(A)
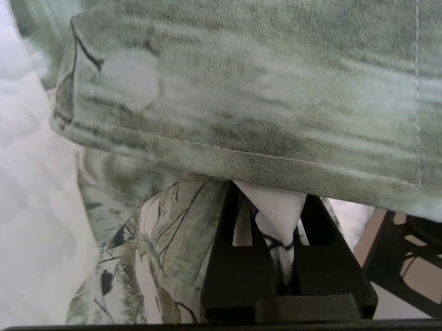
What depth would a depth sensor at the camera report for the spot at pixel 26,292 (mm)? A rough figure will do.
285 millimeters
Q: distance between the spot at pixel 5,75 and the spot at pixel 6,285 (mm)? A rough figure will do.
211 millimeters
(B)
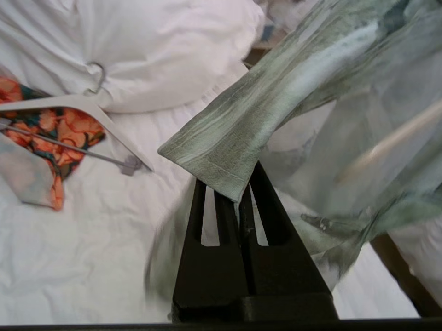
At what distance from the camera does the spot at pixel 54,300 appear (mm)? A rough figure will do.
504 millimeters
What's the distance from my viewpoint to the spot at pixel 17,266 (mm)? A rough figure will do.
520 millimeters
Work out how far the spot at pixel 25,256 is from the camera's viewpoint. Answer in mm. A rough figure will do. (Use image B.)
534 millimeters
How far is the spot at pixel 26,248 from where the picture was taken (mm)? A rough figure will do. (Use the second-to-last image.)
298 millimeters
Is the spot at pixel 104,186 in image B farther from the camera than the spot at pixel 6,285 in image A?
yes
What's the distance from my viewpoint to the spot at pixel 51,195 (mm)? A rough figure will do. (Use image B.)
613 millimeters
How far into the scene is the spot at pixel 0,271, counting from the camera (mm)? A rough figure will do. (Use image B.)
507 millimeters
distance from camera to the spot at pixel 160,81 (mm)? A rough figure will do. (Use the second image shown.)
806 millimeters
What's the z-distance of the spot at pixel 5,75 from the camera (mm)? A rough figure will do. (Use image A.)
323 millimeters
